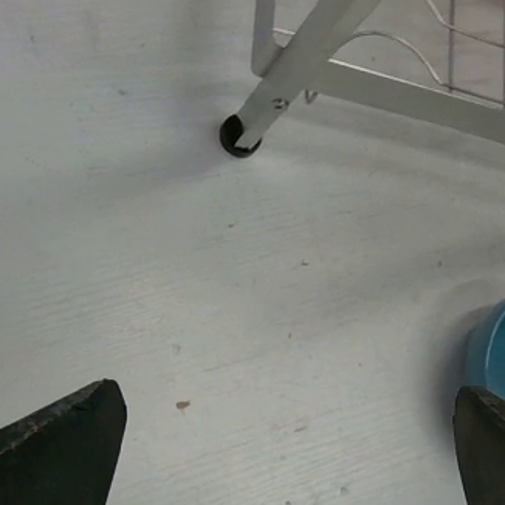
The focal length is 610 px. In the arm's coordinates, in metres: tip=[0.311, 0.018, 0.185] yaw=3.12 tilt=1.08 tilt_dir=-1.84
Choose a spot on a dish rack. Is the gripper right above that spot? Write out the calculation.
Dish rack: pixel (462, 42)
Where the gripper would land: (157, 407)
Gap right in the picture: about 0.198 m
Gap up in the picture: about 0.250 m
Picture right, in the arm's axes = (cos(yaw), sin(yaw)) = (cos(3.12), sin(3.12)) = (-1.000, 0.022)
Picture up, in the arm's axes = (-sin(yaw), cos(yaw)) = (-0.022, -1.000)
Move = gap right * picture right + gap up * picture up = 0.198 * (-1.000, 0.022) + 0.250 * (-0.022, -1.000) = (-0.204, -0.246) m
New position = tip + move = (0.311, 0.018) + (-0.204, -0.246) = (0.107, -0.228) m
Distance to move = sqrt((-0.204)^2 + (-0.246)^2) = 0.320 m
Lined up (within 0.02 m)? 0.320 >= 0.02, so no
